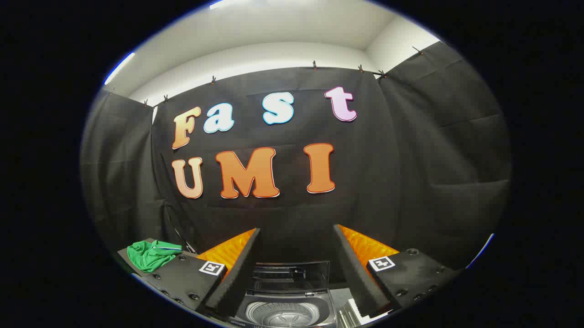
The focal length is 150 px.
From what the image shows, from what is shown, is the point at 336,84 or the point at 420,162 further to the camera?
the point at 336,84

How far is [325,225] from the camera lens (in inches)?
31.97

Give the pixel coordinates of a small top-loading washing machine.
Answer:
[285, 310]

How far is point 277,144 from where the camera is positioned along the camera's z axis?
2.719ft

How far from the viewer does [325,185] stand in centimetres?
82.1

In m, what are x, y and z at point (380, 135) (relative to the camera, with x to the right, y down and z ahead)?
(0.541, -0.229, 0.814)

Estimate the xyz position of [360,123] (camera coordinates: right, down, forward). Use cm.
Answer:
(40.7, -31.6, 83.4)

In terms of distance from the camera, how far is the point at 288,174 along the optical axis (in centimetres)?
82.3

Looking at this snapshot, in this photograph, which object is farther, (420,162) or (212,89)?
(212,89)

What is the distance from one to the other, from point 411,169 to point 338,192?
0.537 meters

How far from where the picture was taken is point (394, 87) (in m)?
0.789

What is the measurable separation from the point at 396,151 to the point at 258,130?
35.24 inches

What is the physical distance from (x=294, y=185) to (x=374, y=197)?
0.503 meters

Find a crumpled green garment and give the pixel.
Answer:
(150,254)

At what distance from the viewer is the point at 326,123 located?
2.742ft

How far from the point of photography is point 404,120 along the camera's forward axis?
0.757 m

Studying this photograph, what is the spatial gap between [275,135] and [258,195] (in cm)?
41.2

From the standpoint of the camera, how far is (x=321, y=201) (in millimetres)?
819
